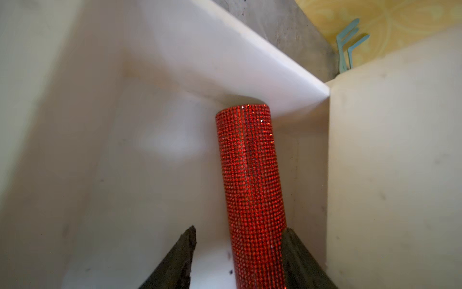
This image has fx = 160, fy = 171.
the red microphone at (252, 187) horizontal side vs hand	Right.
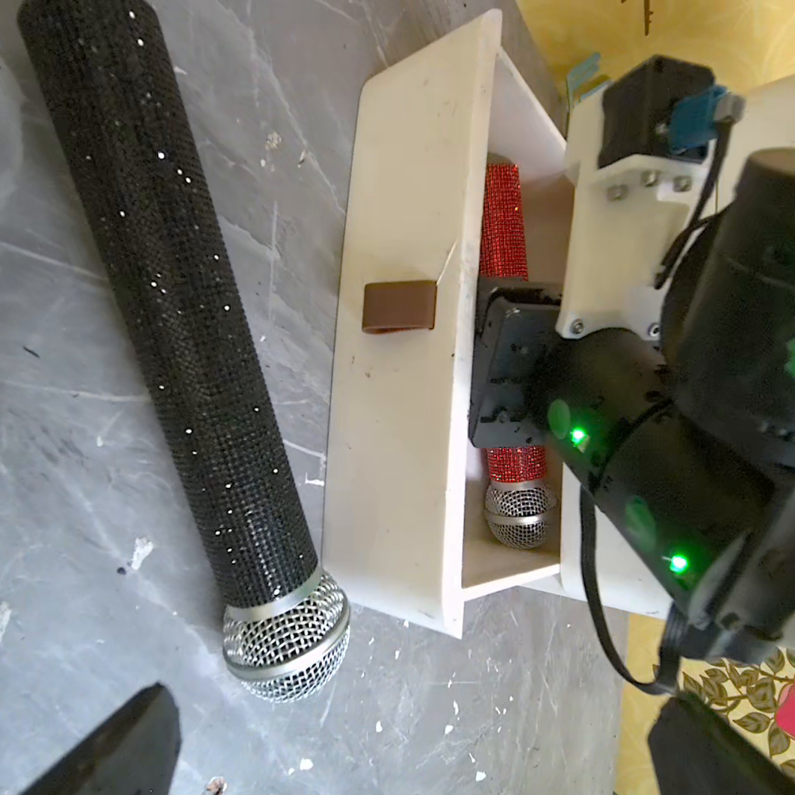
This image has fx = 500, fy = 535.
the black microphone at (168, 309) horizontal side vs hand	Left.
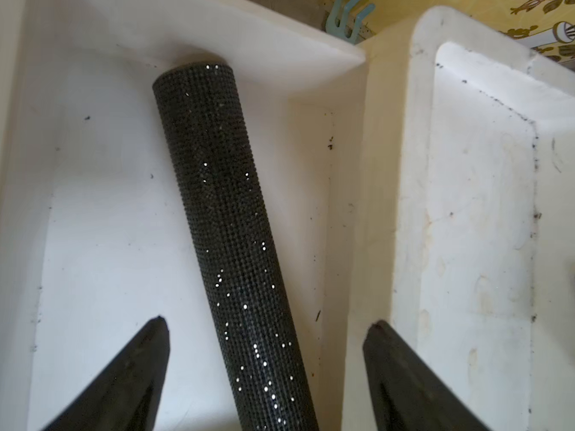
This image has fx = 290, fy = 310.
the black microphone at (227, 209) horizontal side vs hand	Left.
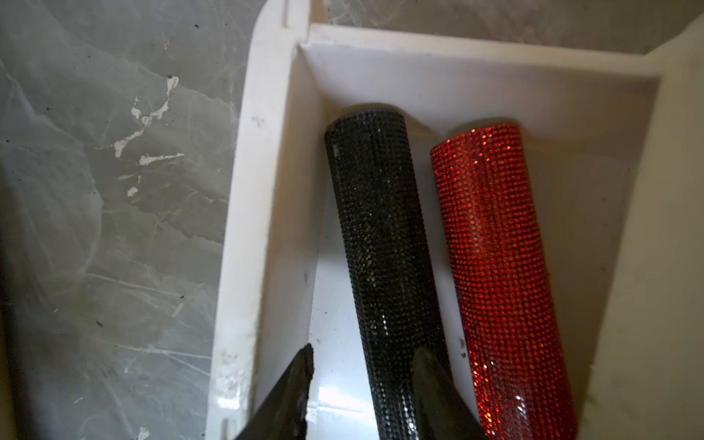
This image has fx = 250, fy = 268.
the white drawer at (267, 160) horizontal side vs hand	Left.
